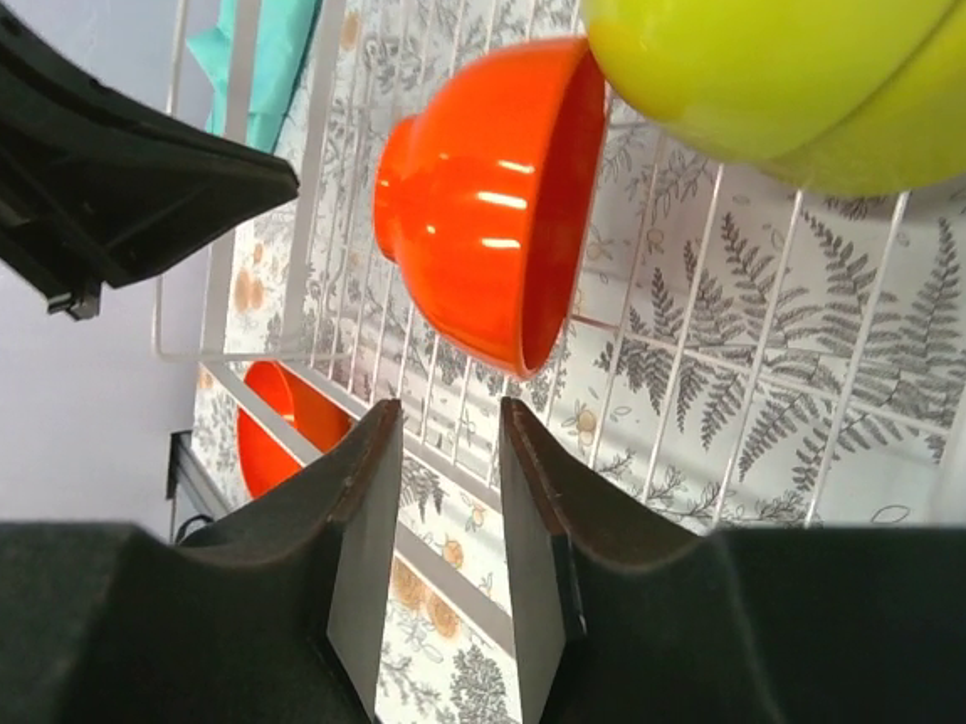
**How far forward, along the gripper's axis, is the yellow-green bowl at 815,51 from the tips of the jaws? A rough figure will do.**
4 cm.

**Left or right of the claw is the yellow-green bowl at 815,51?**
Right.

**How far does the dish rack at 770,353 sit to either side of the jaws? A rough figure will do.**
12 cm to the right.

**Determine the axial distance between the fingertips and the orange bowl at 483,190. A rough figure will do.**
6 cm.

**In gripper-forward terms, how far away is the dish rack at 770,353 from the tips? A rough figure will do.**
7 cm.

